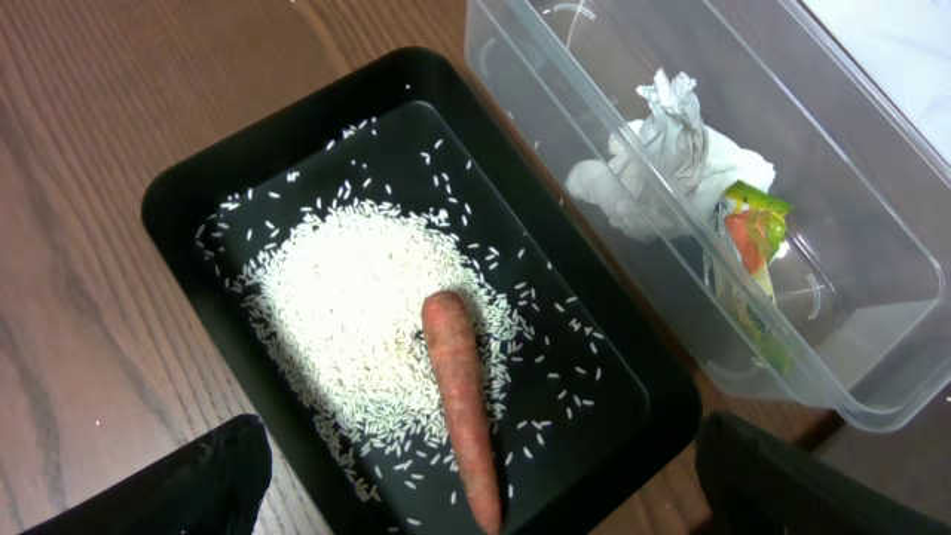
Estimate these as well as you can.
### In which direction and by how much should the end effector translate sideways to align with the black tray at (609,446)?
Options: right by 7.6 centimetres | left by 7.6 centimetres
right by 7.6 centimetres

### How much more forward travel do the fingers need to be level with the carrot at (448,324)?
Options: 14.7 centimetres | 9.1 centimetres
14.7 centimetres

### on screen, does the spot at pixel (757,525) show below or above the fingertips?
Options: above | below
below

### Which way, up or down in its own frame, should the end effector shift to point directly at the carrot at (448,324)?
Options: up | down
down

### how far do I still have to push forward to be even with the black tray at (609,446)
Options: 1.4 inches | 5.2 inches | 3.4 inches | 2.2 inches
5.2 inches

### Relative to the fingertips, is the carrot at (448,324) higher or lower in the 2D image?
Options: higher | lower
higher

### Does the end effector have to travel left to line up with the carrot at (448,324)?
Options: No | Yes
Yes

